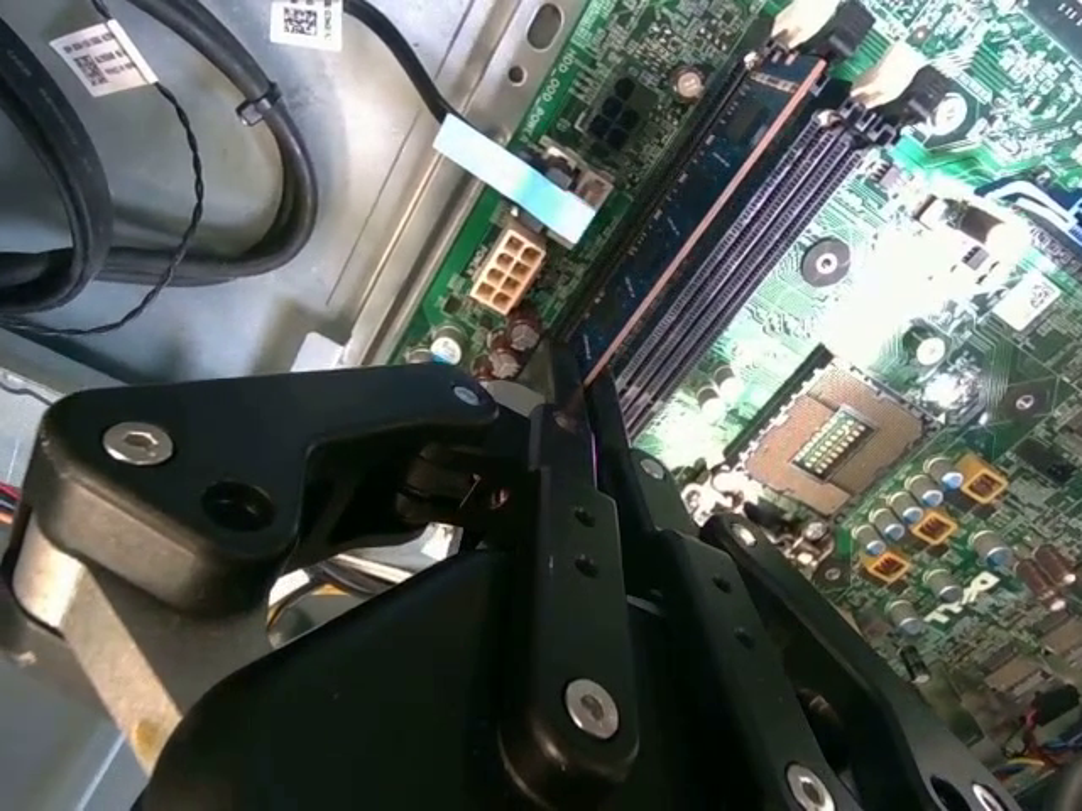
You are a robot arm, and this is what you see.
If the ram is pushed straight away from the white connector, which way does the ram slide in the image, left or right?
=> Right.
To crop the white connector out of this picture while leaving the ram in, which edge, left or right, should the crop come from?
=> Left.
